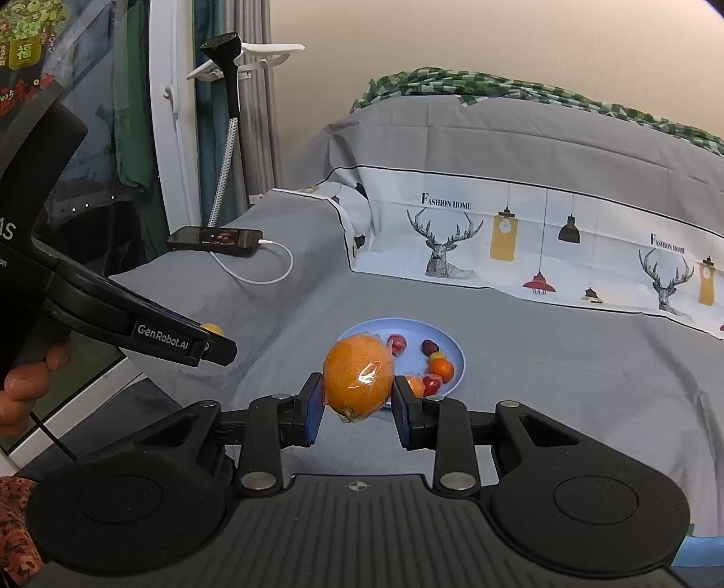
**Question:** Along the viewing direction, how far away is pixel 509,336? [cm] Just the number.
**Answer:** 56.2

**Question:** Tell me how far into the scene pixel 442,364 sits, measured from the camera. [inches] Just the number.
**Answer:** 18.4

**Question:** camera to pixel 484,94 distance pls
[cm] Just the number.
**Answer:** 72.3

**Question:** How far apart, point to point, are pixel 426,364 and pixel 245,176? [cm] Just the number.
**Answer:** 89.2

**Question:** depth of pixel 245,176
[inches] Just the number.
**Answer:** 40.9

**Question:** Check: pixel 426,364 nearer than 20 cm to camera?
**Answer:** no

